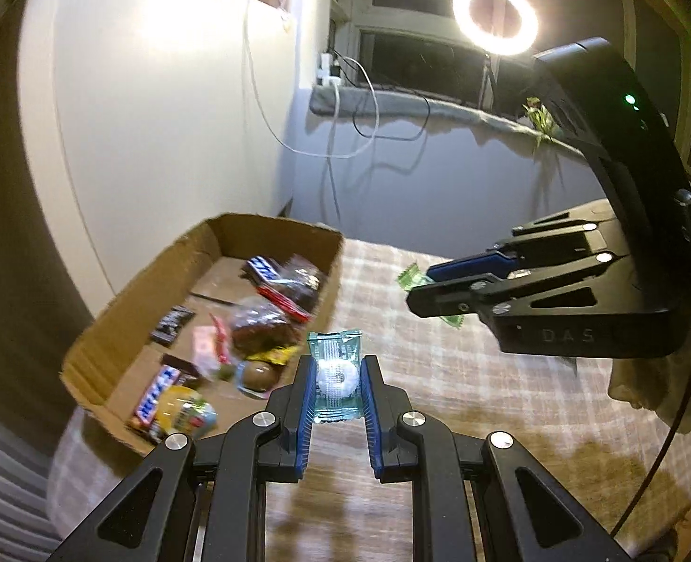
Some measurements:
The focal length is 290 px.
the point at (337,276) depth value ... 10.7 inches
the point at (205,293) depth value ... 11.4 inches
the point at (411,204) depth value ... 30.3 inches
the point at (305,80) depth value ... 25.1 inches
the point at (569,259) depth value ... 4.9 inches
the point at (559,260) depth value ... 5.1 inches
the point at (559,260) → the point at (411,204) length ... 26.5 inches
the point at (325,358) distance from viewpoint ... 4.9 inches
